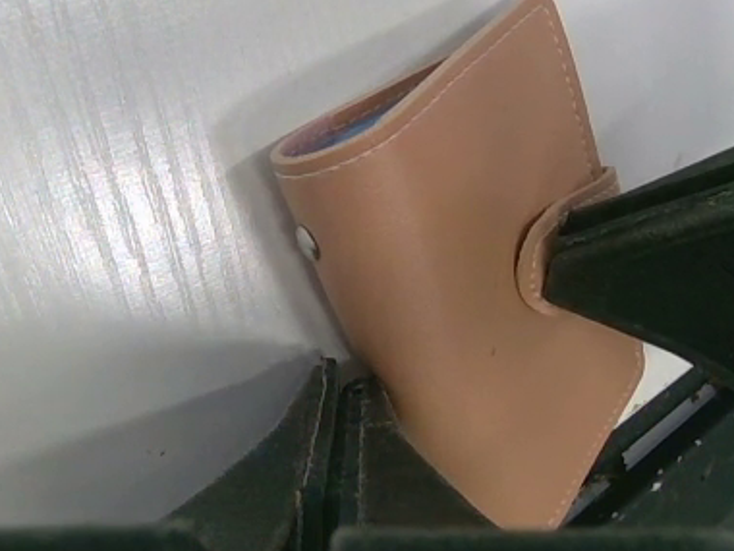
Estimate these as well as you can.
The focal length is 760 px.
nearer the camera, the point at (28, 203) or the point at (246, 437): the point at (28, 203)
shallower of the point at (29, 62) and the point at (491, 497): the point at (29, 62)
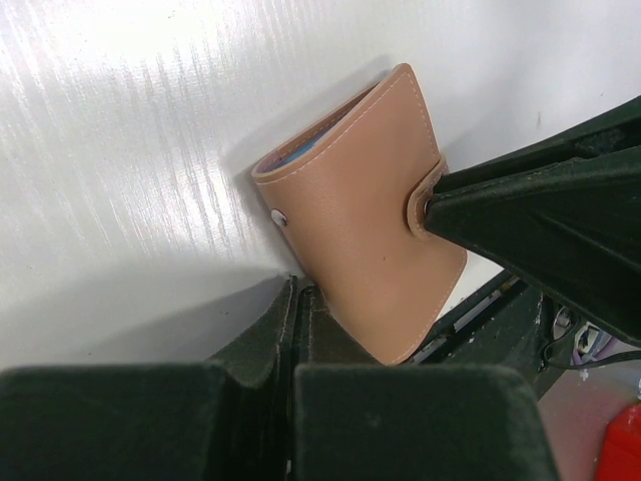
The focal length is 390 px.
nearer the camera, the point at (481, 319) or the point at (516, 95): the point at (516, 95)
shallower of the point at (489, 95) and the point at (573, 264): the point at (573, 264)
